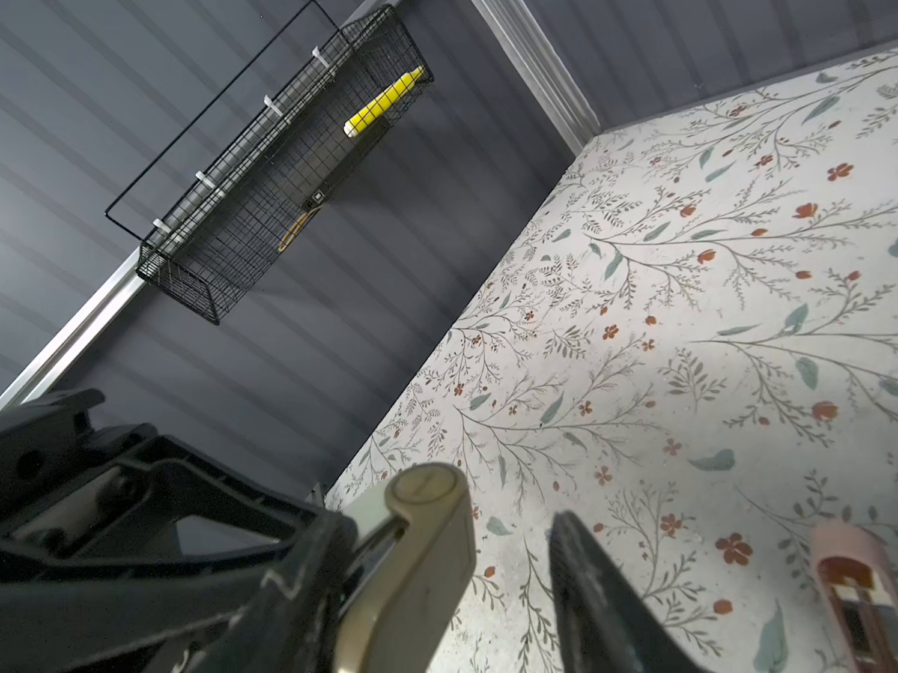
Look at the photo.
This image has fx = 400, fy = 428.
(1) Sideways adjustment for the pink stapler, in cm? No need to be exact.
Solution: Right 15cm
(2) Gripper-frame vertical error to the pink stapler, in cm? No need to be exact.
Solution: Down 7cm
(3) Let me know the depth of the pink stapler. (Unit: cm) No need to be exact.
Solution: Approx. 15cm
